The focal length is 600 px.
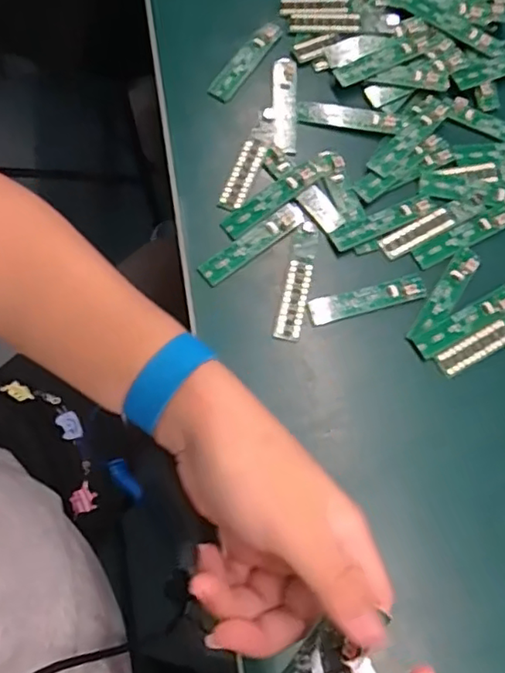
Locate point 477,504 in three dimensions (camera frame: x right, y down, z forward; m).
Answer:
(0.143, 0.107, 0.385)

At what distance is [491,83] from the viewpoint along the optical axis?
483 mm

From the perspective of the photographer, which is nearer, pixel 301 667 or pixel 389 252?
pixel 301 667

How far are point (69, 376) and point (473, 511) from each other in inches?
10.34

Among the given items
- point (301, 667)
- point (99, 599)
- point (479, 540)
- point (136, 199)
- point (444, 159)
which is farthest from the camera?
point (136, 199)

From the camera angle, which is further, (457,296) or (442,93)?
(442,93)

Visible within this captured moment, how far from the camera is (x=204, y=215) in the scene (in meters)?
0.428

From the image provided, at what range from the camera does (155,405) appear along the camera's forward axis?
0.265m

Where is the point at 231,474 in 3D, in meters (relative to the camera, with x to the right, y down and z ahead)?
(-0.008, 0.055, 0.238)

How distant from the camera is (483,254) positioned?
1.437 feet

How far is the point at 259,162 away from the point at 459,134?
15.8cm

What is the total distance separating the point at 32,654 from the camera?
31.2cm

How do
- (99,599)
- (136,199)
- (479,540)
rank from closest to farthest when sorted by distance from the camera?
(479,540) → (99,599) → (136,199)

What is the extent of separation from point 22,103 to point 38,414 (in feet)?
2.798

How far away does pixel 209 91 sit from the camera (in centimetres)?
46.2

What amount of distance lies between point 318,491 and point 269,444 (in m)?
0.027

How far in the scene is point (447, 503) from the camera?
0.383 metres

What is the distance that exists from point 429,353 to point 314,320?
0.081 m

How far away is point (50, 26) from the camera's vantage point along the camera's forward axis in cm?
87.4

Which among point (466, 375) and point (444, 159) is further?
point (444, 159)

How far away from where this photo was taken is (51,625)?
0.332 metres

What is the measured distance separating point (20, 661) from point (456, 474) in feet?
0.904

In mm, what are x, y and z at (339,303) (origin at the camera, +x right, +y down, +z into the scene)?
(60, -23, 416)
